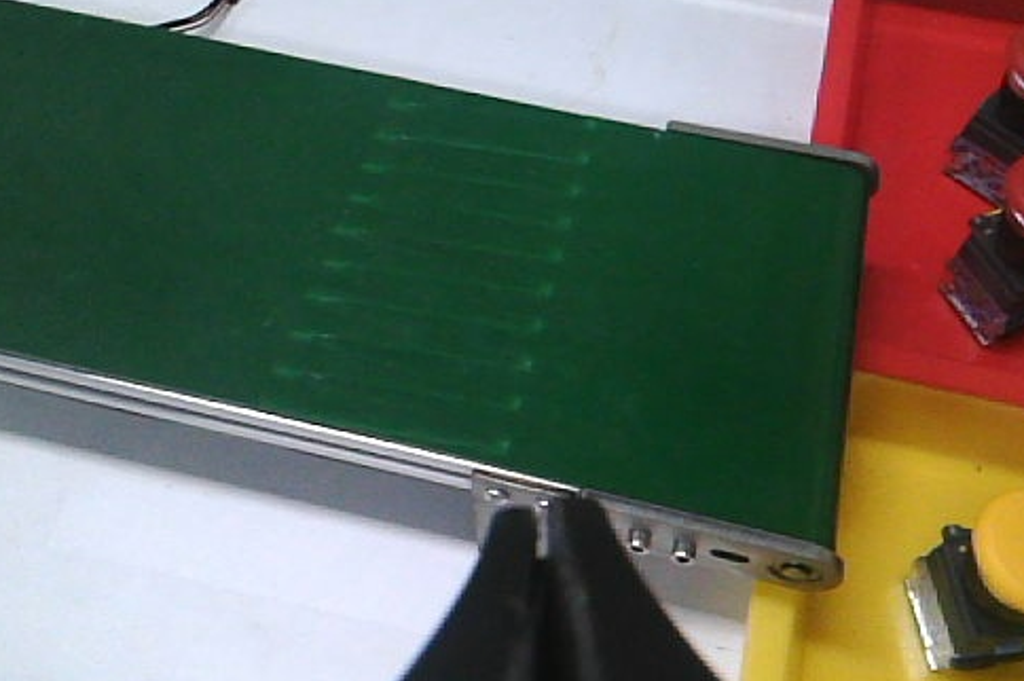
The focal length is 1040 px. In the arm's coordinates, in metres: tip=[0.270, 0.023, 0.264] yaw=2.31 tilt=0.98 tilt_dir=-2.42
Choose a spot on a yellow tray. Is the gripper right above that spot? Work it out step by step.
Yellow tray: at (866, 667)
Where the gripper would land: below the picture
Offset right in the picture ≈ 0.106 m
Offset up in the picture ≈ 0.062 m
Picture right, in the arm's axes = (cos(yaw), sin(yaw)) = (cos(2.31), sin(2.31)) = (-0.674, 0.739)
Picture up, in the arm's axes = (-sin(yaw), cos(yaw)) = (-0.739, -0.674)
Move = offset right × picture right + offset up × picture up = 0.106 × (-0.674, 0.739) + 0.062 × (-0.739, -0.674) = (-0.117, 0.037) m
Goal = tip + move = (0.270, 0.023) + (-0.117, 0.037) = (0.153, 0.060) m
Distance to move = √((-0.117)² + 0.037²) = 0.123 m
Lined up (within 0.02 m)? 0.123 ≥ 0.02, so no
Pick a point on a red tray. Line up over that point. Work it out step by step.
Red tray: at (908, 72)
Where the gripper would land: below the picture
Offset right in the picture ≈ 0.176 m
Offset up in the picture ≈ 0.334 m
Picture right, in the arm's axes = (cos(yaw), sin(yaw)) = (cos(2.31), sin(2.31)) = (-0.674, 0.739)
Picture up, in the arm's axes = (-sin(yaw), cos(yaw)) = (-0.739, -0.674)
Move = offset right × picture right + offset up × picture up = 0.176 × (-0.674, 0.739) + 0.334 × (-0.739, -0.674) = (-0.365, -0.095) m
Goal = tip + move = (0.270, 0.023) + (-0.365, -0.095) = (-0.095, -0.072) m
Distance to move = √((-0.365)² + (-0.095)²) = 0.377 m
Lined up before moving (within 0.02 m)? 0.377 ≥ 0.02, so no
